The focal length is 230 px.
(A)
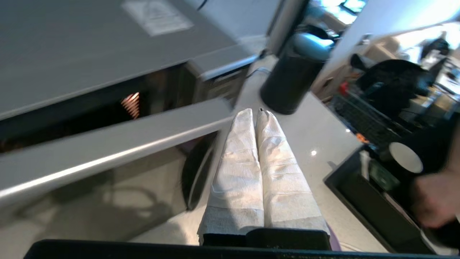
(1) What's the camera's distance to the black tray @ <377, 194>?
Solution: 51.4 centimetres
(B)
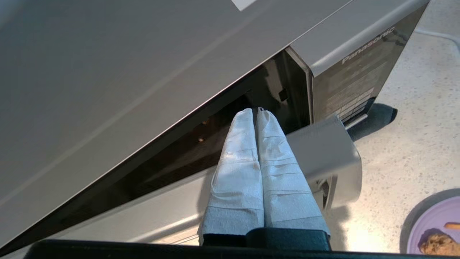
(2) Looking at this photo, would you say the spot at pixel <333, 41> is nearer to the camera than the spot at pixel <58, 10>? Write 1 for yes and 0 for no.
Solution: 1
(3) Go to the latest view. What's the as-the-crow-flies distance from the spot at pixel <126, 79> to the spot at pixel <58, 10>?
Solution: 17.7 centimetres
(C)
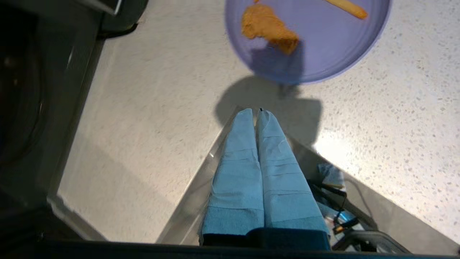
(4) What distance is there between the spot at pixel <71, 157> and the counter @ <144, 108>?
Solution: 17.6 centimetres
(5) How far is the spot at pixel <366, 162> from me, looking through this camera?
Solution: 29.7 centimetres
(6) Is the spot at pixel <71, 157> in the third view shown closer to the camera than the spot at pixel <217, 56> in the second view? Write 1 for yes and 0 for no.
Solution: 0
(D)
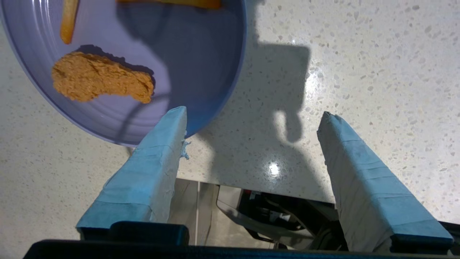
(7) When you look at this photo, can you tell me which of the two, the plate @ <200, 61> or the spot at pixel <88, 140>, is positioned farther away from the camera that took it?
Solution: The spot at pixel <88, 140>
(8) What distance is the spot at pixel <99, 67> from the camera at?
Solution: 19.0 centimetres
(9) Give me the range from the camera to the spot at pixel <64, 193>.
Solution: 28.2 centimetres
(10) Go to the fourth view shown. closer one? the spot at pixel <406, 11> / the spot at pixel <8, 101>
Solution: The spot at pixel <406, 11>
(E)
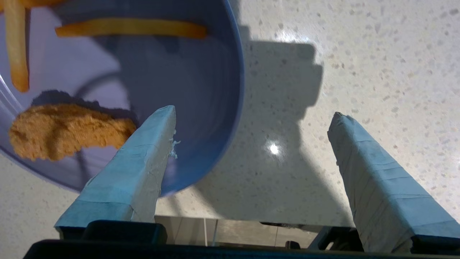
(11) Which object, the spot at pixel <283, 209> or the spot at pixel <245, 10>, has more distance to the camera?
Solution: The spot at pixel <283, 209>
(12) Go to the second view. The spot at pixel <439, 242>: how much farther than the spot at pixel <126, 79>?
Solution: 10.5 centimetres
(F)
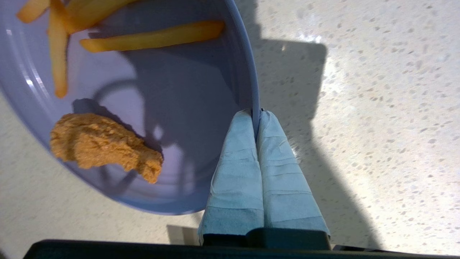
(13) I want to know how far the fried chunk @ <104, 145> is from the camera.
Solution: 17.2 centimetres
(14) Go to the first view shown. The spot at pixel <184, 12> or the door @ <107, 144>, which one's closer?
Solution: The door @ <107, 144>
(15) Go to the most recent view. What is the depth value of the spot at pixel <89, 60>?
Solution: 17.2 centimetres
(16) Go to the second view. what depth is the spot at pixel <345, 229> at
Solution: 37.5 centimetres
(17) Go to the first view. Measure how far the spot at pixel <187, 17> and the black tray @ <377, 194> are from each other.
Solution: 53.3 centimetres
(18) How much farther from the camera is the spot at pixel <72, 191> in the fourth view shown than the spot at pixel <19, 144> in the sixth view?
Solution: 7.0 centimetres
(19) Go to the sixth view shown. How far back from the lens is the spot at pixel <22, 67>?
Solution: 17.3 centimetres
